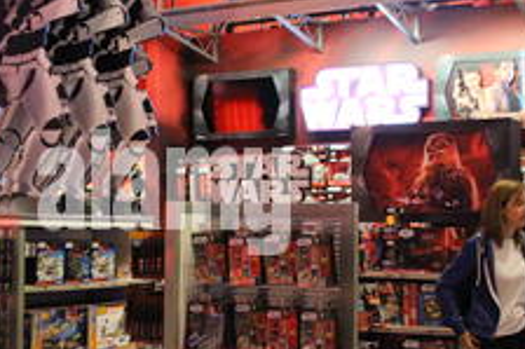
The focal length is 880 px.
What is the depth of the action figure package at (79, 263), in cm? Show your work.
Edge pixels: (79, 241), (77, 281)
True size ≈ 25.7 cm
Apparent size = √((79 − 77)² + (281 − 241)²) = 40 px
Depth = focal length × true size / apparent size = 880 × 25.7 / 40 = 565.4 cm
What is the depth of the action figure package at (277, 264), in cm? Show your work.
Edge pixels: (289, 243), (289, 285)
True size ≈ 17.3 cm
Apparent size = 285 − 243 = 42 px
Depth = focal length × true size / apparent size = 880 × 17.3 / 42 = 362.5 cm
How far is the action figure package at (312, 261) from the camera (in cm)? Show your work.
Edge pixels: (314, 235), (314, 287)
True size ≈ 21.0 cm
Apparent size = 287 − 235 = 52 px
Depth = focal length × true size / apparent size = 880 × 21.0 / 52 = 355.4 cm
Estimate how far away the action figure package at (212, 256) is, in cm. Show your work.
Edge pixels: (210, 234), (210, 283)
True size ≈ 21.1 cm
Apparent size = 283 − 234 = 49 px
Depth = focal length × true size / apparent size = 880 × 21.1 / 49 = 378.9 cm
